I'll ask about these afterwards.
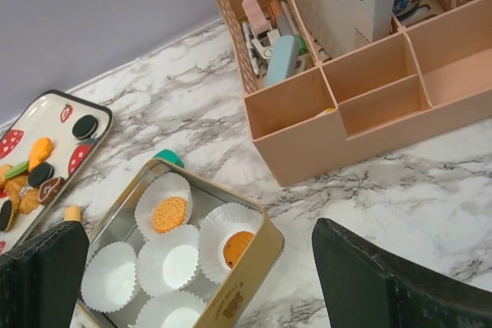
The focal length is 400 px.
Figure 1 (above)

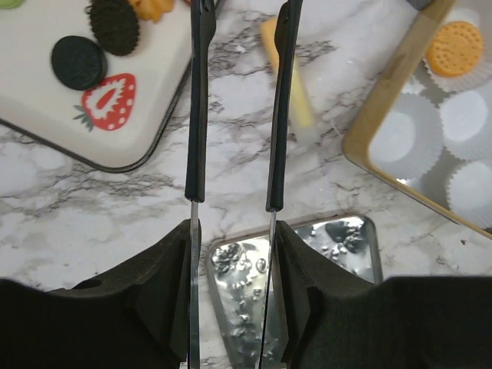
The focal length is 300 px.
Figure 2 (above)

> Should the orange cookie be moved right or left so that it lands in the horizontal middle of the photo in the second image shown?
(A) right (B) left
(B) left
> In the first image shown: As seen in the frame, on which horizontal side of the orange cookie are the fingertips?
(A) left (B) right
(B) right
